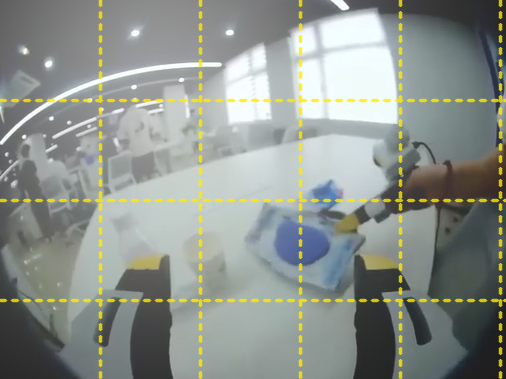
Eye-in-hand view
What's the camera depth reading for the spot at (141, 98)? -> ~4614 mm.
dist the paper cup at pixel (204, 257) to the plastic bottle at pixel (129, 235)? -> ~109 mm.
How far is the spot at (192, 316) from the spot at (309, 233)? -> ~241 mm.
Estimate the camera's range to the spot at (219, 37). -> ~2678 mm.
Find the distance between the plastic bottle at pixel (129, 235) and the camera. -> ~165 mm.
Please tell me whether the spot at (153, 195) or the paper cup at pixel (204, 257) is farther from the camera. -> The spot at (153, 195).
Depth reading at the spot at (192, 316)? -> ~202 mm.
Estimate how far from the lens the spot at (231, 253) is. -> ~335 mm.
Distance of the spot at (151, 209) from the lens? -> ~548 mm.
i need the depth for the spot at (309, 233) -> ~288 mm.
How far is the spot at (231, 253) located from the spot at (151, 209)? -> ~389 mm.
